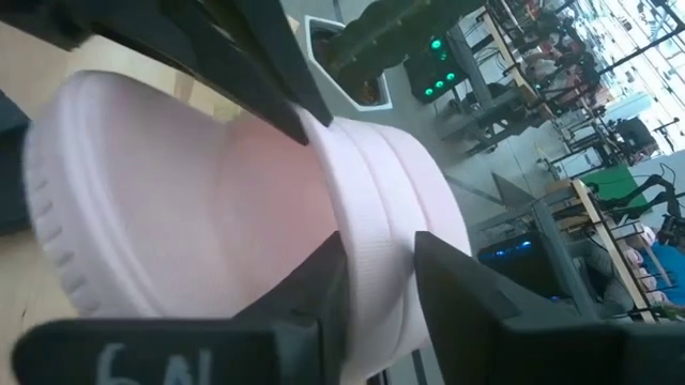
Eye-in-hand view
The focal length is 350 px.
Question: what's the real distance the surface at [234, 52] to the wide strap at [375, 214]
A rough figure will do.
Answer: About 57 mm

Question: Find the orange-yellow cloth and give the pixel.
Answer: Orange-yellow cloth not visible

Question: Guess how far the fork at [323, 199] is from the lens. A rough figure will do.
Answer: Not found

Question: what is distance of the surface at [458, 82] to the camera
A rough figure will do.
Answer: About 2945 mm

